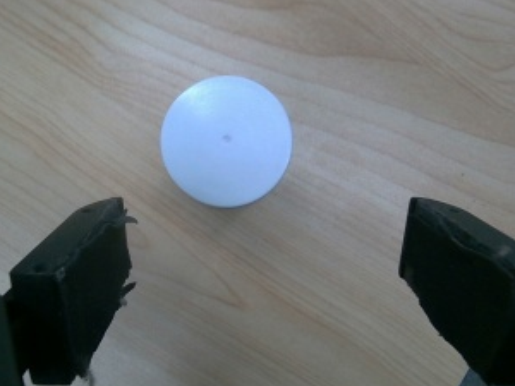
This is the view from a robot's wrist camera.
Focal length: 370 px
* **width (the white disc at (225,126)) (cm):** 3.9
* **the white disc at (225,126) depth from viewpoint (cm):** 11.3
